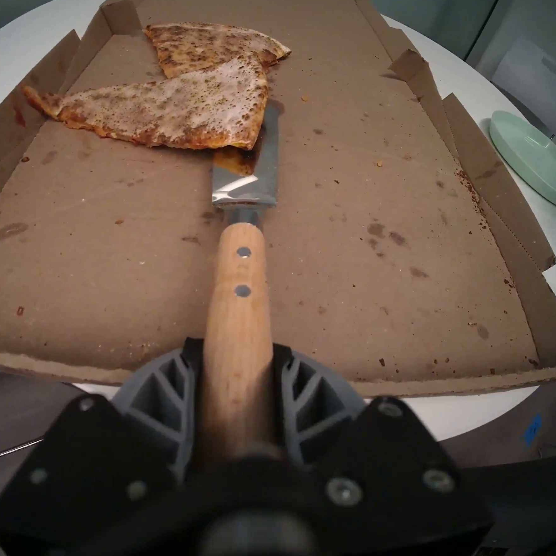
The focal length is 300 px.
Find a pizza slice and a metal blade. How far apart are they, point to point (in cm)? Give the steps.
Pizza slice: at (187, 47), depth ~ 32.0 cm
Metal blade: at (234, 187), depth ~ 19.9 cm
Difference in the image plane ~ 20.3 cm
Depth difference = 32.0 - 19.9 = 12.1 cm
Straight-line distance = sqrt(difference in the image plane**2 + depth difference**2) = sqrt(20.3**2 + 12.1**2) = 23.6 cm
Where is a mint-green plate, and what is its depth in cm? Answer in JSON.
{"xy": [532, 155], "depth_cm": 36.2}
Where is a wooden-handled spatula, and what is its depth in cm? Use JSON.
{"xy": [234, 403], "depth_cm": 8.9}
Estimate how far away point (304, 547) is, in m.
0.040
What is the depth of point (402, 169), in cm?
27.7
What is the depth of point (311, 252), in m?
0.210
